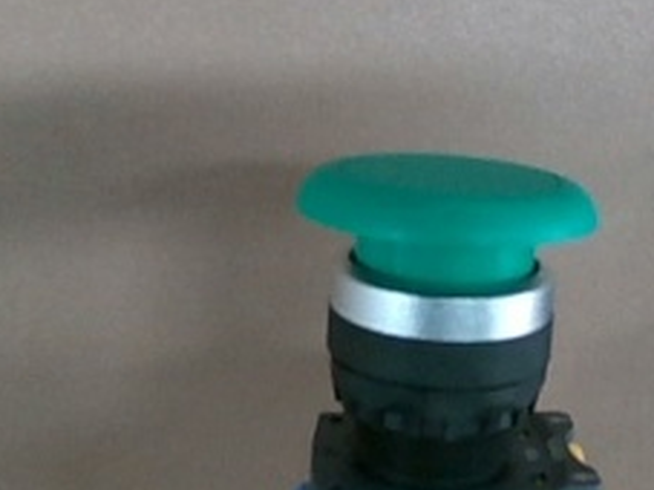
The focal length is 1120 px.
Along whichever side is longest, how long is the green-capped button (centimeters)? Around 3.3 cm long.
